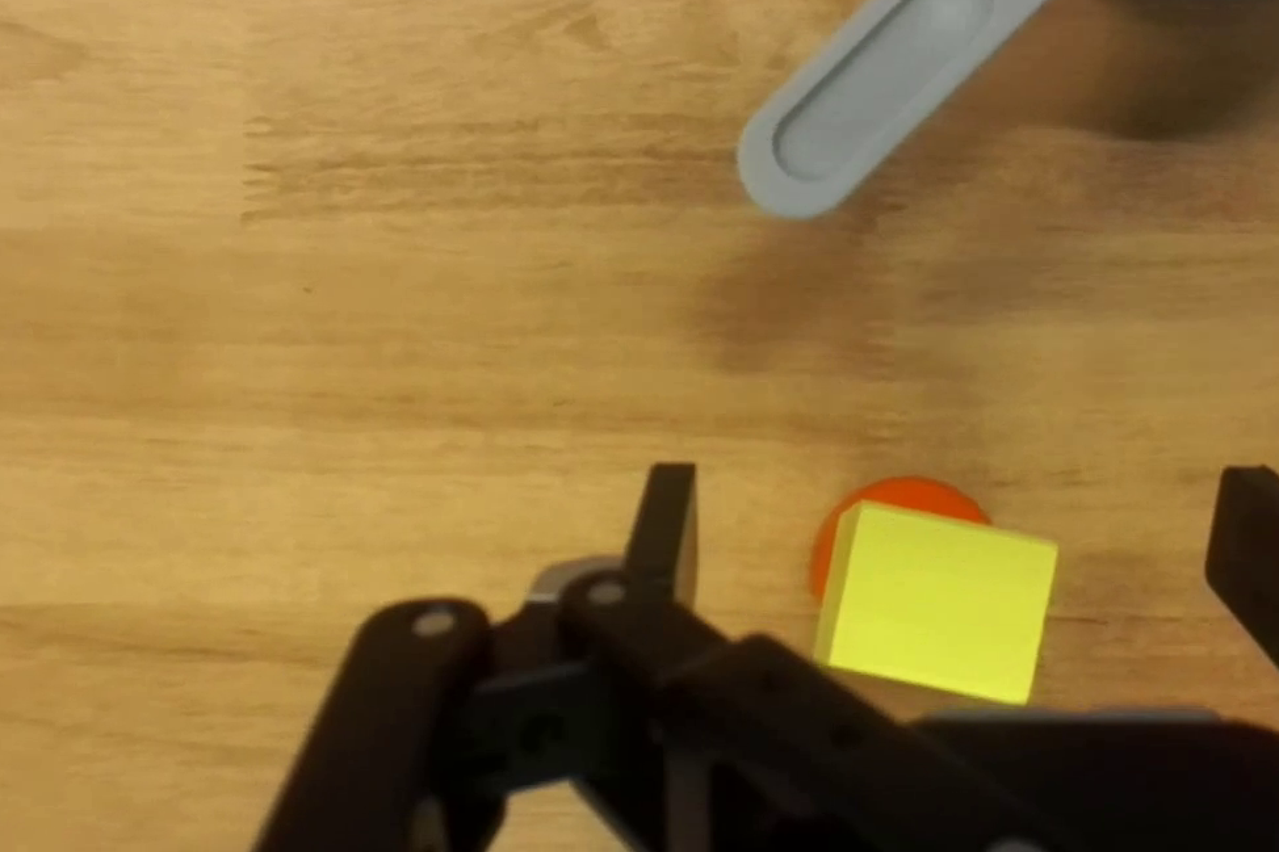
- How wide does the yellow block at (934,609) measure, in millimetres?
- Around 36 mm
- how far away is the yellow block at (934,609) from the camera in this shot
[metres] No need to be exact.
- Around 0.16 m
